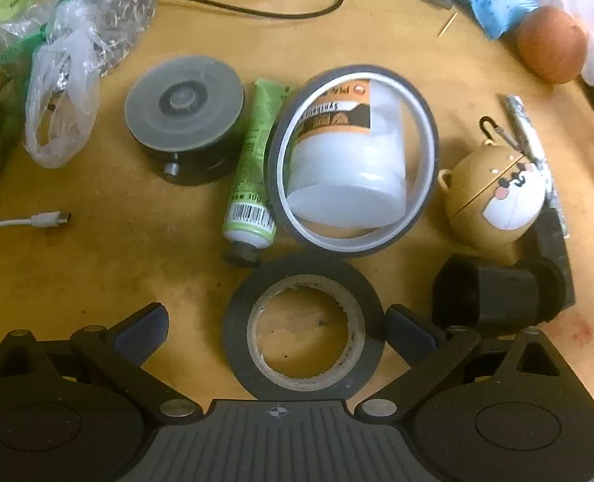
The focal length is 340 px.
### Going by depth from the camera, is the round black disc holder at pixel (184, 116) the nearer one relative to the black tape roll at pixel (303, 331)? Reply YES or NO.
YES

### Is it the case that the spot at pixel (131, 178) is closer to the camera than the black mount at pixel (496, 295)? Reply YES or NO.
NO

### Which is closest to the camera between the bear-shaped case at pixel (496, 194) and the spot at pixel (549, 257)?
Should be the bear-shaped case at pixel (496, 194).

### What's the length of the vector from the black tape roll at pixel (303, 331) to the black mount at pixel (496, 295)? In inches, please.
About 4 inches, straight-line.

### I want to know how far the white jar at pixel (349, 162) is from the round black disc holder at pixel (184, 116). In inches, please.
The distance is about 3 inches.

### What's the range from the camera to the green tube at pixel (252, 171)? In inches, please.
Roughly 6 inches from the viewpoint.

### Check whether the spot at pixel (107, 76) lies at a greater depth than the white jar at pixel (349, 162). Reply YES or NO.
YES

